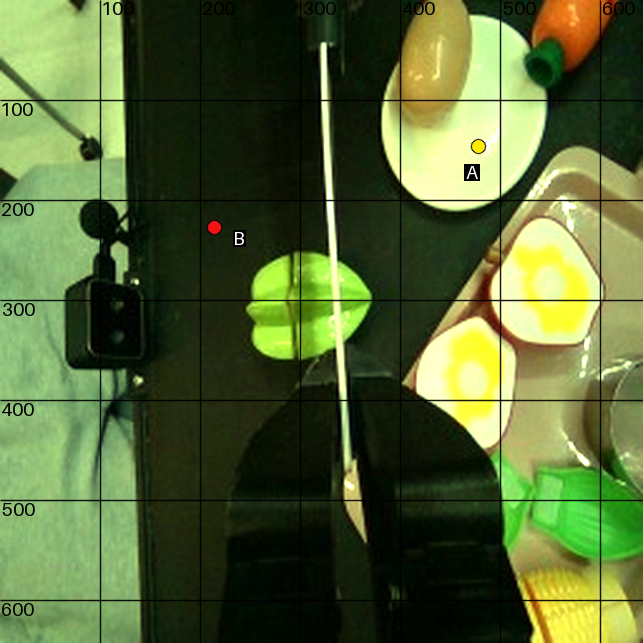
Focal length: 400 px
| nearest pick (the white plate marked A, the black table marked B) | white plate |
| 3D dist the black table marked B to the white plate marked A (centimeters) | 19.8 |
